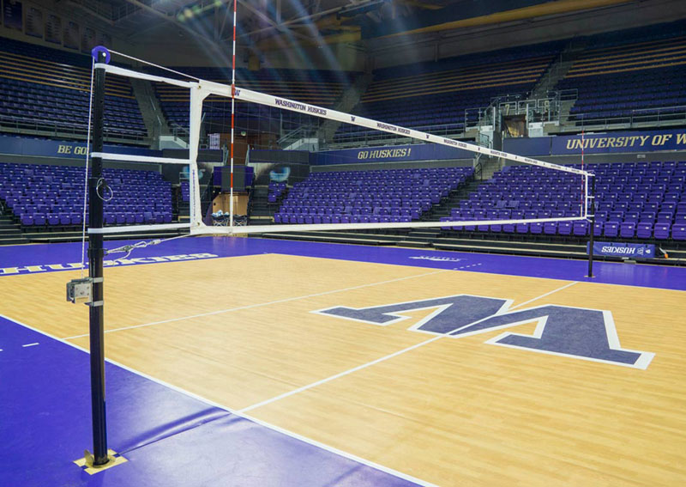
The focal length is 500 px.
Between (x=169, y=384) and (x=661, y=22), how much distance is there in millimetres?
24972

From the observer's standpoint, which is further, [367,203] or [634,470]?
[367,203]

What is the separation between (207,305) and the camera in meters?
6.55

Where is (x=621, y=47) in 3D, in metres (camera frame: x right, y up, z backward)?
(11.98, 8.42, -21.44)

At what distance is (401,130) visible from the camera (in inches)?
214

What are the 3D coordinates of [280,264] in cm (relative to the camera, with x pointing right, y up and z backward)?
(-137, -47, -1098)

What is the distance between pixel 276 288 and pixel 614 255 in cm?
872

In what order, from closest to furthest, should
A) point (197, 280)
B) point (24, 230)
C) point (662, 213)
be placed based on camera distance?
point (197, 280), point (662, 213), point (24, 230)

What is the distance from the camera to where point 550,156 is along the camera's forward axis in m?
17.1

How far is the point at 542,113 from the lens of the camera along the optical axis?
1802cm

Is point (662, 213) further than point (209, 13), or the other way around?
point (209, 13)

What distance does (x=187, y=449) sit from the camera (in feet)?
8.82

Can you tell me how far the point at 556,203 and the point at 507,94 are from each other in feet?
31.7

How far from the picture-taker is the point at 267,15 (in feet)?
77.4

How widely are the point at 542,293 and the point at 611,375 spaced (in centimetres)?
384

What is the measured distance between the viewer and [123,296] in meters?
6.98

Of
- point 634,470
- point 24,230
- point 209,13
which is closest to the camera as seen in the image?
point 634,470

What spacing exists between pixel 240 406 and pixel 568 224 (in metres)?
12.2

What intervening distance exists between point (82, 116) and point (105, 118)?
179 centimetres

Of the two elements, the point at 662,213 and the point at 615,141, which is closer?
the point at 662,213

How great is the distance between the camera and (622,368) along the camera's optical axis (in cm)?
409

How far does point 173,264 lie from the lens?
1059 cm

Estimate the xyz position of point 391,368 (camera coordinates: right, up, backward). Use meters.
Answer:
(0.40, -1.02, -4.09)
